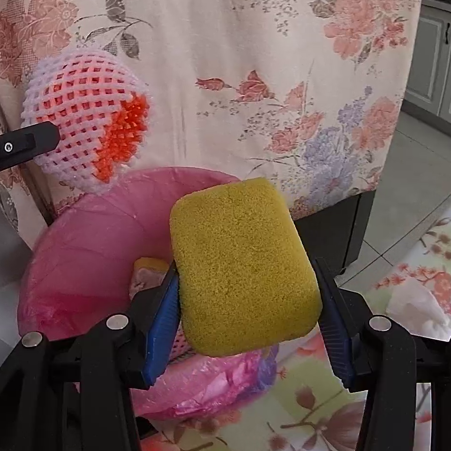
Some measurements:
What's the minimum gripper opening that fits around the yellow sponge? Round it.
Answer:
5 centimeters
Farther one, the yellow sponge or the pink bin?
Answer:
the pink bin
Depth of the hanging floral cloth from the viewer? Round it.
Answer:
28 centimeters
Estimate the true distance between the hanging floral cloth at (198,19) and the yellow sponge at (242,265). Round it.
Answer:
29 centimeters
